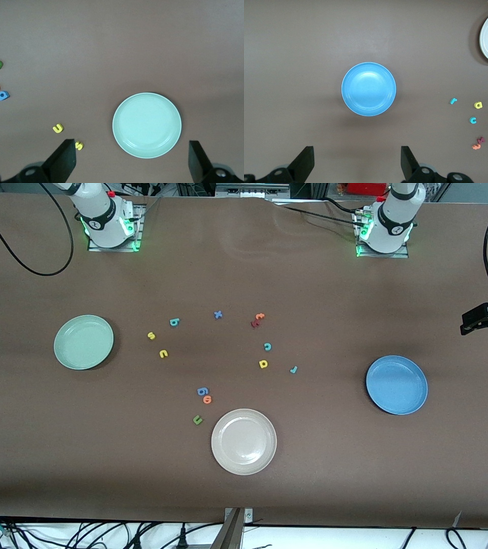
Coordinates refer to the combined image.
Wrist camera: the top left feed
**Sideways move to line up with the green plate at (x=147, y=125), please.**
right 16 mm

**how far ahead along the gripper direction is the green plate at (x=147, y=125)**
395 mm

